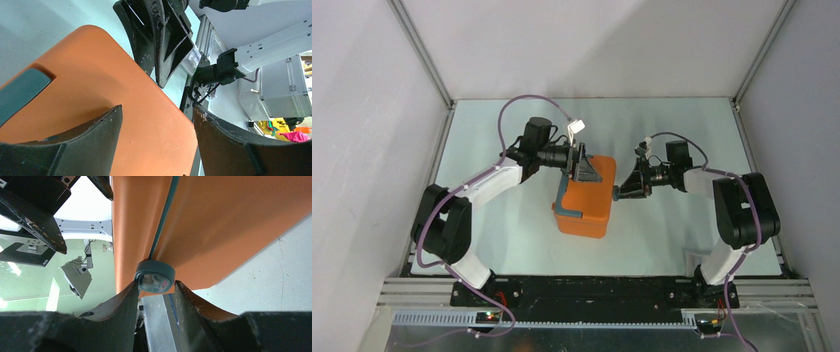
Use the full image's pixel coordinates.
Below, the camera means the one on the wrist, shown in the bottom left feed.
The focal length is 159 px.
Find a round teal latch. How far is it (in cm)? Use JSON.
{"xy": [155, 276], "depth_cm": 13.0}
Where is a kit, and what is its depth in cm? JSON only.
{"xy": [220, 220], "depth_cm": 10.7}
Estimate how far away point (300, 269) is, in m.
0.136
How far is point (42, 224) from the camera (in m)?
0.157
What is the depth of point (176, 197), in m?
0.084
